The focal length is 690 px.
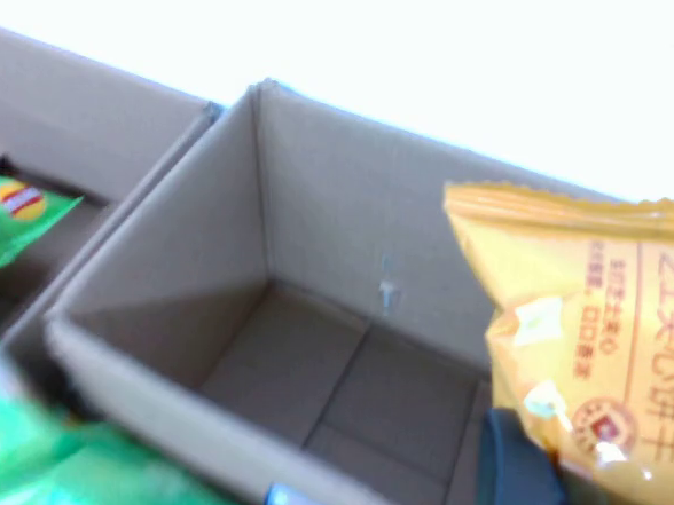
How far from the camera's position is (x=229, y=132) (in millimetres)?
389

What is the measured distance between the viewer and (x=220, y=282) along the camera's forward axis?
443 mm

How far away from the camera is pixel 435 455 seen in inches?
17.21

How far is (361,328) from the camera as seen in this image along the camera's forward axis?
491 mm

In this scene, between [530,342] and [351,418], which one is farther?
[351,418]

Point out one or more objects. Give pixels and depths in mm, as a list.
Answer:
- cracker bag (609, 354): 96 mm

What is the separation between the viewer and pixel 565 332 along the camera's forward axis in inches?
3.89

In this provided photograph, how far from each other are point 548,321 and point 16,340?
298 millimetres

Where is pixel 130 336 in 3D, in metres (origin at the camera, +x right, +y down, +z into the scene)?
(-0.109, 0.044, 0.367)

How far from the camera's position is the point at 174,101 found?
16.76 inches

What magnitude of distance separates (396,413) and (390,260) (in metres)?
0.102

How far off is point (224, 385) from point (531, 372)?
380 mm

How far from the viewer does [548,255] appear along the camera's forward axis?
4.02 inches

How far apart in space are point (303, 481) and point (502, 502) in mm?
185

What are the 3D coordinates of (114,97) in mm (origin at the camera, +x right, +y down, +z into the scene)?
(-140, -97, 444)

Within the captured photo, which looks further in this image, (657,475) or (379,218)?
(379,218)

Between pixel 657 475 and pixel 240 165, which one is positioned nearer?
pixel 657 475

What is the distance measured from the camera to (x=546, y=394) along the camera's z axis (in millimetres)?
99
